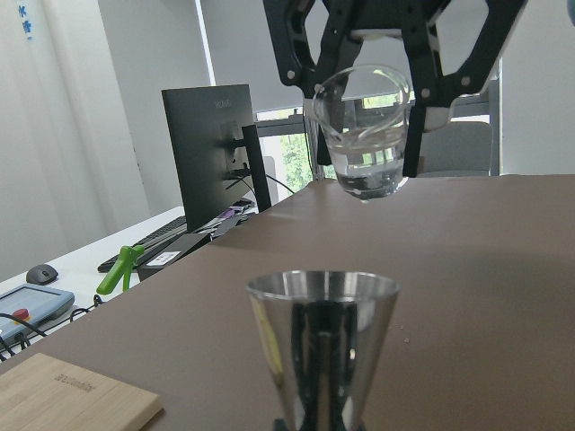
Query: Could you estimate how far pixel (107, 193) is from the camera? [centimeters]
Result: 253.3cm.
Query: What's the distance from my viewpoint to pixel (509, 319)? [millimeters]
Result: It's 512mm away.
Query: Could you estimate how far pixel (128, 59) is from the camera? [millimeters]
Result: Its depth is about 2330mm.
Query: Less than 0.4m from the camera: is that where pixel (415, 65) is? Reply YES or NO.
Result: YES
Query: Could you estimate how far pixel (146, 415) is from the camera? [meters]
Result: The depth is 0.432m.
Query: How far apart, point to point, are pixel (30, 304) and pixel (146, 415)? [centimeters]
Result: roughly 69.7cm
